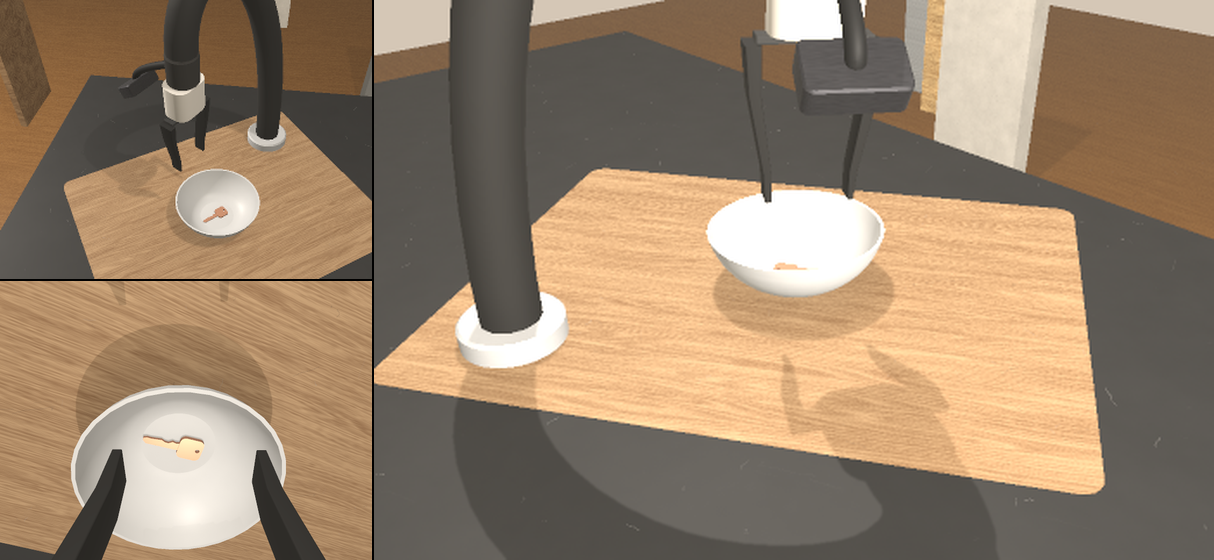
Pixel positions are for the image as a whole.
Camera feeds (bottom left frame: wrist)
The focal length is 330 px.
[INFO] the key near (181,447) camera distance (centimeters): 28.7
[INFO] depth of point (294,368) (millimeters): 259
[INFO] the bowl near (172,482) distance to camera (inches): 12.3
